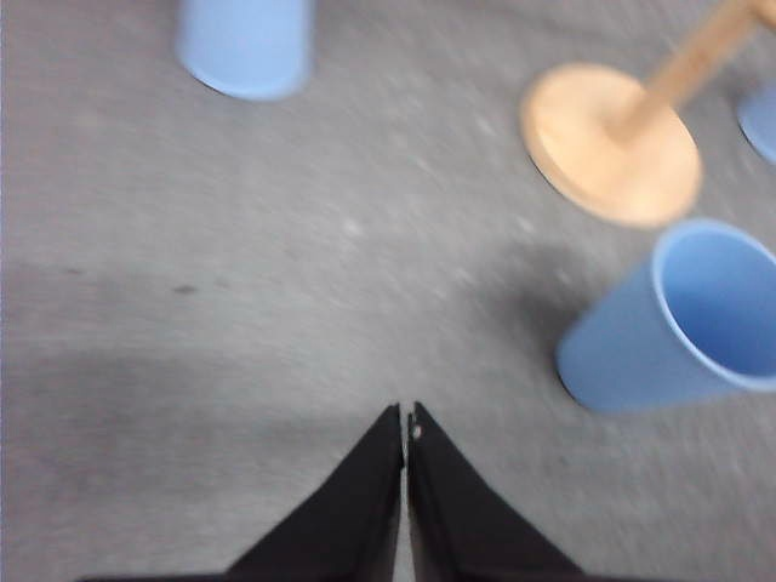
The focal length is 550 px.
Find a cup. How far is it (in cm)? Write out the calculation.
Position in the image: (643, 330)
Endpoints: (656, 245), (679, 401)
Size in pixels = √((679 - 656)² + (401 - 245)²) = 158 px
Real size ≈ 7.6 cm
Depth = focal length · real size / size in pixels = 550 · 7.6 / 158 = 26.5 cm
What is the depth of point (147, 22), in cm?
37.8
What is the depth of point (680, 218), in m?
0.43
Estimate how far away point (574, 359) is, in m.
0.32
